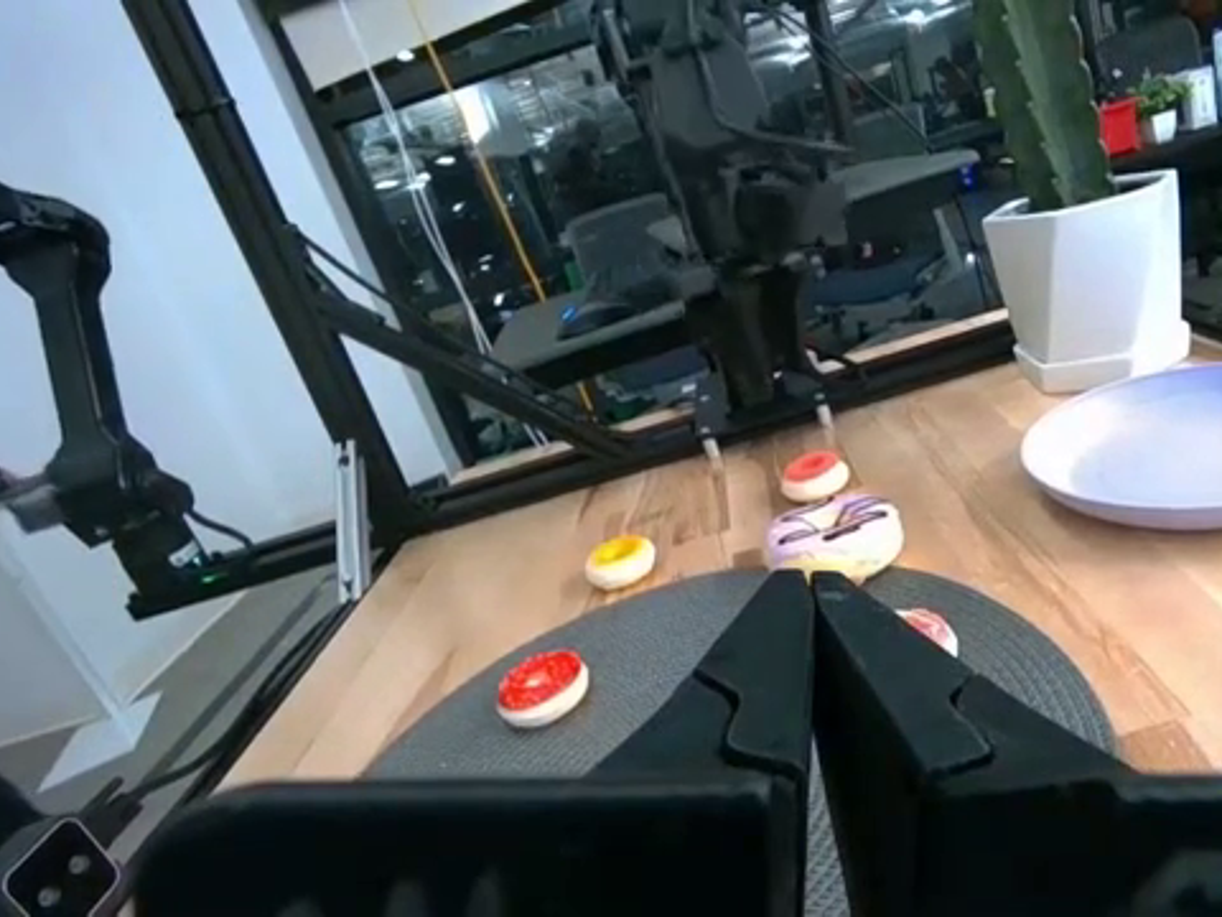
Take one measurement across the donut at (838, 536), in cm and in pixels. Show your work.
Physical size ≈ 7.8 cm
Edges: (767, 538), (902, 538)
Size in pixels = 902 - 767 = 135 px
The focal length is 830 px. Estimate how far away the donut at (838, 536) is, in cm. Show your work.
Distance from the camera = focal length * physical size / size in pixels = 830 * 7.8 / 135 = 48.0 cm
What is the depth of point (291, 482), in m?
3.07
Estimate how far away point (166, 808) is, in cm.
46.5
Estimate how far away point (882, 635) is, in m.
0.08
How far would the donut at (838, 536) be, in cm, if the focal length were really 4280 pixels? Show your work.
Distance from the camera = focal length * physical size / size in pixels = 4280 * 7.8 / 135 = 247.3 cm
